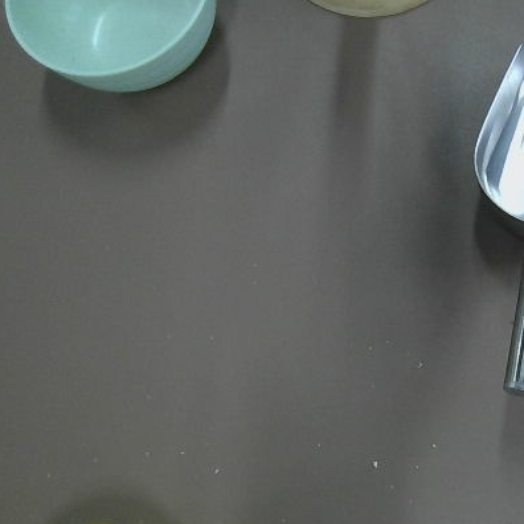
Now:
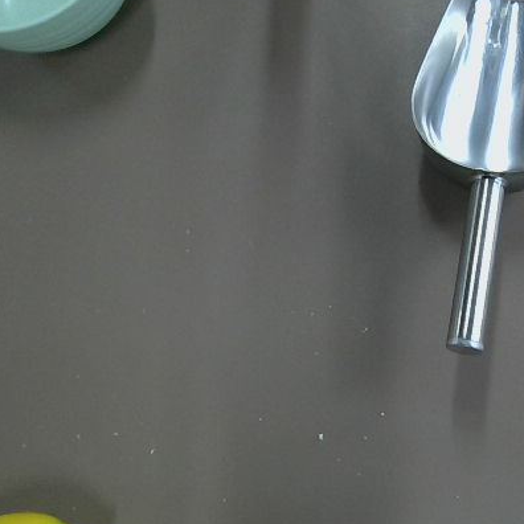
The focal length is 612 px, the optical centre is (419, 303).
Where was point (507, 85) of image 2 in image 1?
out of view
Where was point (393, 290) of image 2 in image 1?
[447, 329]
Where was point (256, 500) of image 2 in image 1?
[313, 522]
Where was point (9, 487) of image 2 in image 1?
[82, 499]
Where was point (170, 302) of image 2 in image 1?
[237, 331]
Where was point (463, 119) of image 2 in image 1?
[520, 173]
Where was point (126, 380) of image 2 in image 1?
[194, 402]
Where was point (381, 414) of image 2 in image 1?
[433, 446]
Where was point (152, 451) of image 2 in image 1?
[217, 471]
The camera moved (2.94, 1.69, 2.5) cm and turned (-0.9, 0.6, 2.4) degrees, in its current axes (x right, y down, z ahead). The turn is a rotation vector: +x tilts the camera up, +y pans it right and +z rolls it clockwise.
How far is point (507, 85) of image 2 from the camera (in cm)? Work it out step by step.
Same point in image 1: out of view, so can't triangulate
Depth by eye ≈ 35.8 cm
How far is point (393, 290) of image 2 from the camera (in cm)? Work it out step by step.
Same point in image 1: (447, 329)
Lens distortion: small
With the camera's turn undone = (447, 329) rotated by (0.9, -0.6, -2.4) degrees = (441, 318)
Parallax in x = 441 − 393 = 48 px
Pixels from centre = 441 − 419 = 22 px
Depth = (focal length × move right − pixels from centre × move ahead) / parallax = (612 × 2.94 − 22 × 2.5) / 48 = (1799.28 − 55) / 48 = 1744.28 / 48 = 36.3 cm
